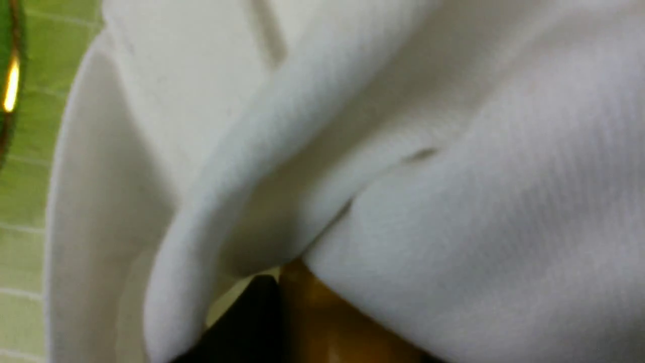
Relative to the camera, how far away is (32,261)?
0.859 ft

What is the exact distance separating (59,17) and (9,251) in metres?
0.134

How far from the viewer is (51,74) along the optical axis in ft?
0.794

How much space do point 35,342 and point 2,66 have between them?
15.9 cm

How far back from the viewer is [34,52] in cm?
24.1

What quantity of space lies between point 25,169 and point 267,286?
8.36 inches

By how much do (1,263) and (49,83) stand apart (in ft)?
0.356

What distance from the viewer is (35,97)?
24.4 cm

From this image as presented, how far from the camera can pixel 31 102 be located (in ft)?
0.803

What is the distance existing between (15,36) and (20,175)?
7.3 centimetres

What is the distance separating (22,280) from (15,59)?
0.407 ft

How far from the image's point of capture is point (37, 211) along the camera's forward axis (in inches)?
10.04

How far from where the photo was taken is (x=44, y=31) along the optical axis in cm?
24.0

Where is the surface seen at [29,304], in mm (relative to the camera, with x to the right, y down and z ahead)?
(-177, 67, 268)

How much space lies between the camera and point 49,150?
0.815 feet

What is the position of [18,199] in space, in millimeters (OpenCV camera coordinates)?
(-174, 5, 255)

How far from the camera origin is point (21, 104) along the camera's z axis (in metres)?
0.245

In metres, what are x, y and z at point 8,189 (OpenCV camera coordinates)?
(-0.179, 0.000, 0.254)
